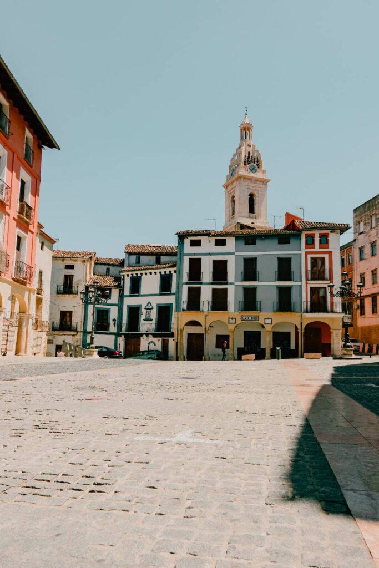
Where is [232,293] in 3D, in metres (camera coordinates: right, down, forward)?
(3.57, 0.80, 36.56)

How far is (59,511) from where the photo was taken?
2.69 meters

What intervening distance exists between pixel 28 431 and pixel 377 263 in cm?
4153

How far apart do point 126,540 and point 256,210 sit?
2427 inches

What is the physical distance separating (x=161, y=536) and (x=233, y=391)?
7304 millimetres

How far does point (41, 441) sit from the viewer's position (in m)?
4.44

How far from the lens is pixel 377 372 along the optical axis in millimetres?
15852

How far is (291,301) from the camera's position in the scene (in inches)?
1398

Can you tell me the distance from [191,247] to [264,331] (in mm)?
9351

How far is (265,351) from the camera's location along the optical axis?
35.4 m

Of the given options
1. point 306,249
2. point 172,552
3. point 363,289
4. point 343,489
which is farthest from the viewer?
point 363,289

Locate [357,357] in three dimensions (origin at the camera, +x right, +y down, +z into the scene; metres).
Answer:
(10.17, 4.45, 26.83)

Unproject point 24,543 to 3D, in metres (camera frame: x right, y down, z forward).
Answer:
(-0.84, 1.32, 2.25)

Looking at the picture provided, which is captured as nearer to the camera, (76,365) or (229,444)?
(229,444)

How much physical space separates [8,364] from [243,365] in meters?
11.0

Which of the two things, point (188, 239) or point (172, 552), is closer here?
point (172, 552)

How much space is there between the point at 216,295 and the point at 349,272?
59.5ft

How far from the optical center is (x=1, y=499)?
2.85 m

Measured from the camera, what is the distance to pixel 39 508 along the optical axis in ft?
8.95

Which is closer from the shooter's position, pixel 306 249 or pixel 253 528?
pixel 253 528

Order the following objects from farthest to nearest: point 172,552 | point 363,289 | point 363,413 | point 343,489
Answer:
1. point 363,289
2. point 363,413
3. point 343,489
4. point 172,552

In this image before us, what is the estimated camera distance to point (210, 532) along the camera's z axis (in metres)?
2.41

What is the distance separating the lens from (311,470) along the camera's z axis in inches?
142
